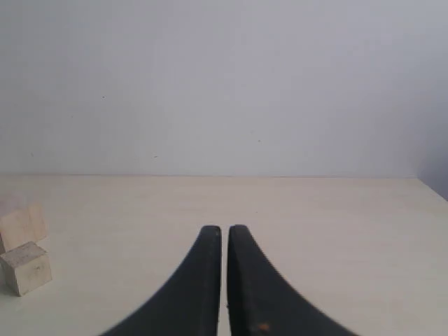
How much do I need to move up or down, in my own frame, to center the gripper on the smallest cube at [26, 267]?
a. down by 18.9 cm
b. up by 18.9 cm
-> a
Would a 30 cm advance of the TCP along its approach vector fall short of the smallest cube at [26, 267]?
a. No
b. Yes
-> a
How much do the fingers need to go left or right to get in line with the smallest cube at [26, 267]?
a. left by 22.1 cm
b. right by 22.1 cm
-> a
